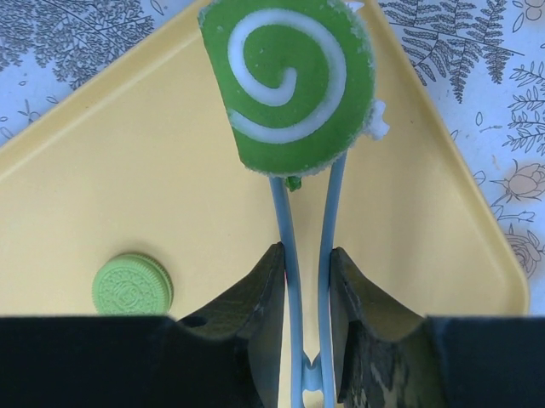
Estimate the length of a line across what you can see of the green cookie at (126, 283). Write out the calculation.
Physical span: about 4.6 cm
Opposite edges: (92, 283), (172, 283)
Span in pixels = 172 - 92 = 80 px
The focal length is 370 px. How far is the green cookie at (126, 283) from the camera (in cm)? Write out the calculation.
Depth = focal length * physical span / span in pixels = 370 * 4.6 / 80 = 21.3 cm
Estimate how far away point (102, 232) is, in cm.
20.9
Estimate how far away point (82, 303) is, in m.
0.22
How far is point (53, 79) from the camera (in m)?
0.20
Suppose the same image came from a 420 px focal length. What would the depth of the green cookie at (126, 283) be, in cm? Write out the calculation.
Depth = focal length * physical span / span in pixels = 420 * 4.6 / 80 = 24.1 cm
